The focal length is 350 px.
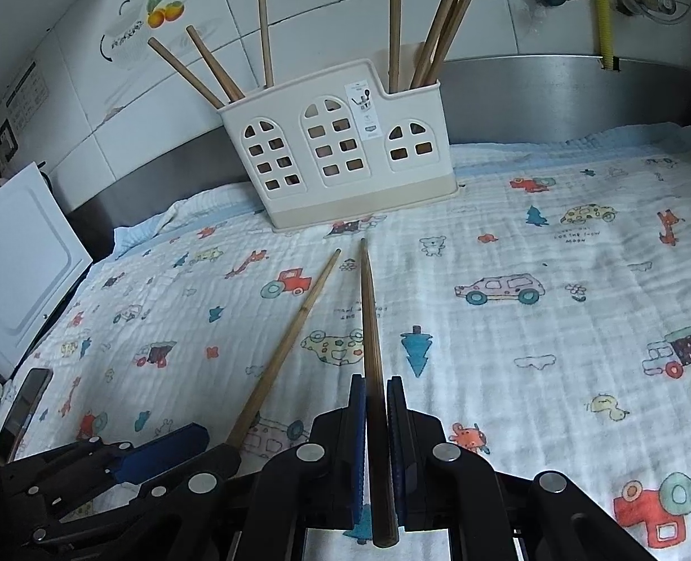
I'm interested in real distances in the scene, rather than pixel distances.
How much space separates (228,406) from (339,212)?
0.204 metres

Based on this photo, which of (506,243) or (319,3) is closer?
(506,243)

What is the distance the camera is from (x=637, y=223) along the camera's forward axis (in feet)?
0.652

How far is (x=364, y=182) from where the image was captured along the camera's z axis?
1.001 feet

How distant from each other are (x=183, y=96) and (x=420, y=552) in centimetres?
55.7

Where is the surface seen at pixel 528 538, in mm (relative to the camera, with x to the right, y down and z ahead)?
(38, 55, 51)

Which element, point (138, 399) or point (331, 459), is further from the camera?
point (138, 399)

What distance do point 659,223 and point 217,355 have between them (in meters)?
0.362

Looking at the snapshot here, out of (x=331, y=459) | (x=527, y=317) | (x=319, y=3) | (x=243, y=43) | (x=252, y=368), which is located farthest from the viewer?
(x=243, y=43)

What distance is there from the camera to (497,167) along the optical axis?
33.1 cm

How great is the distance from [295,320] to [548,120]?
0.378 meters

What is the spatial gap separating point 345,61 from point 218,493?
44.4cm

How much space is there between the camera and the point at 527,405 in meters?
0.140

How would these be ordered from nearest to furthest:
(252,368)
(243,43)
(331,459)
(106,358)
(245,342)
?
(331,459) → (252,368) → (245,342) → (106,358) → (243,43)

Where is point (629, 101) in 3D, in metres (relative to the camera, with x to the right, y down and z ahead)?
(0.360, -0.243, 0.291)

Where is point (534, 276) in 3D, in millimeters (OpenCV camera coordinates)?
(121, -4, 199)

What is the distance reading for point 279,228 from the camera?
0.358 meters

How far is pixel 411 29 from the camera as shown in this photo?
32.9 cm

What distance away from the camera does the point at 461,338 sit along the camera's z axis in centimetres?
18.4

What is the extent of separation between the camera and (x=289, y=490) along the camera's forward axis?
6.3 centimetres

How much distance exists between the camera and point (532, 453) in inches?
4.79

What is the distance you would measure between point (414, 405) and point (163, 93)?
52.6 cm

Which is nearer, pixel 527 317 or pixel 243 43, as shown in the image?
pixel 527 317
